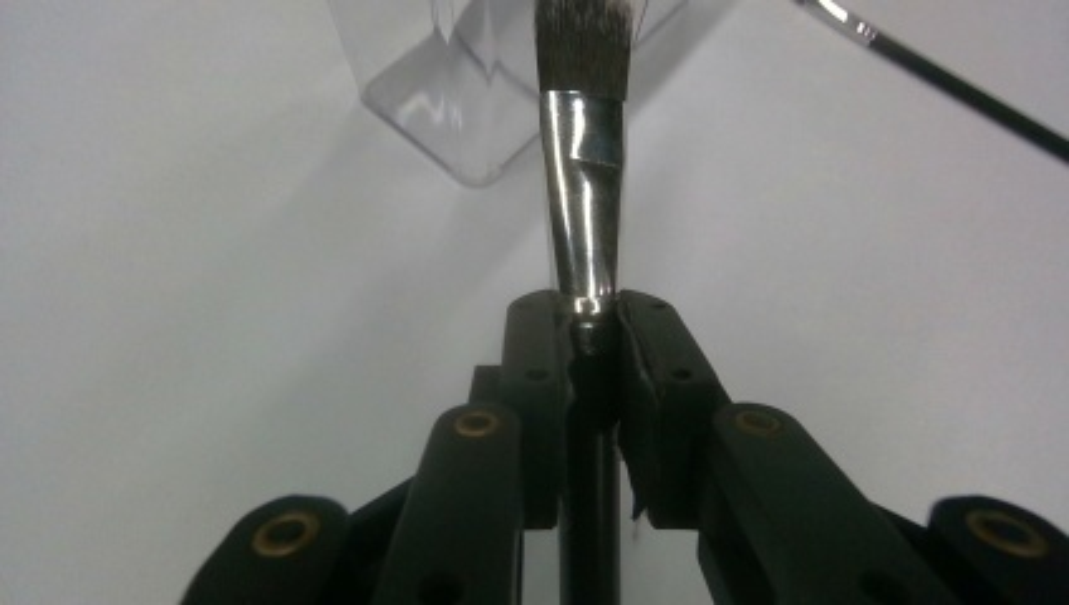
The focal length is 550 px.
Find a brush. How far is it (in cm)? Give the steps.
Pixel: (583, 243)
Edge pixels: (545, 162), (624, 162)
Span in the image = 624 - 545 = 79 px
Actual span: about 1.2 cm
Depth = focal length * actual span / span in the image = 550 * 1.2 / 79 = 8.4 cm
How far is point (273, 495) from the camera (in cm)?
14.2
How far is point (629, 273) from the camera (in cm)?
17.0
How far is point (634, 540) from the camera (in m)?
0.139
